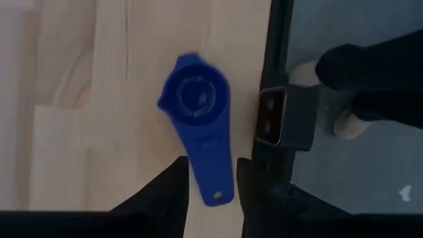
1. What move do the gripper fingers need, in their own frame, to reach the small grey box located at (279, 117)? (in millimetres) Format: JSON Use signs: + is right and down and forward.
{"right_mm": 51, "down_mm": -7, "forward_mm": 65}
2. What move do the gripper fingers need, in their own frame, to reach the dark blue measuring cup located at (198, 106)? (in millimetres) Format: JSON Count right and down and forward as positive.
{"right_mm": -8, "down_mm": -6, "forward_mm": 98}
